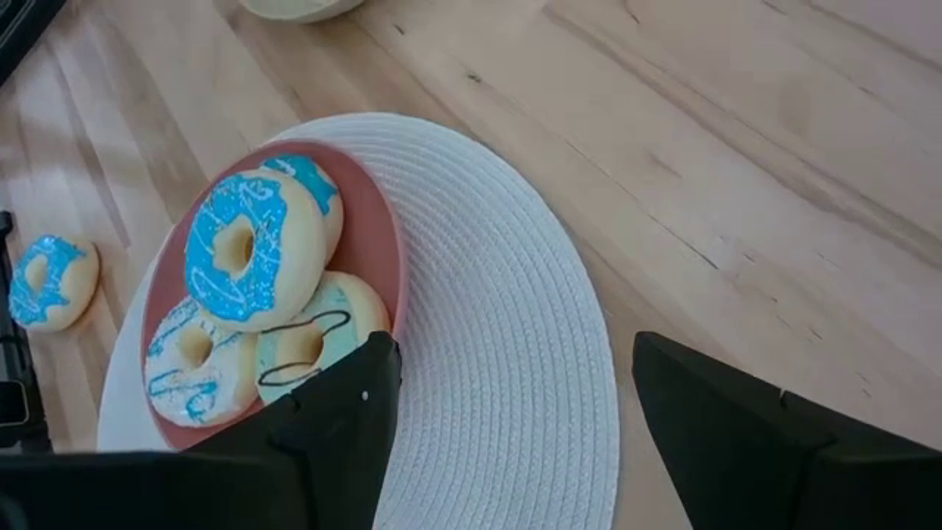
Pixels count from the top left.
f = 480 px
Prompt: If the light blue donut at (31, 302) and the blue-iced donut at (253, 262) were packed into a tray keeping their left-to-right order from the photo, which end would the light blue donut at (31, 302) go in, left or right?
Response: left

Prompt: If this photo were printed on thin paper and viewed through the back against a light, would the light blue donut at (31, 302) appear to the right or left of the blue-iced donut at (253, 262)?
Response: right

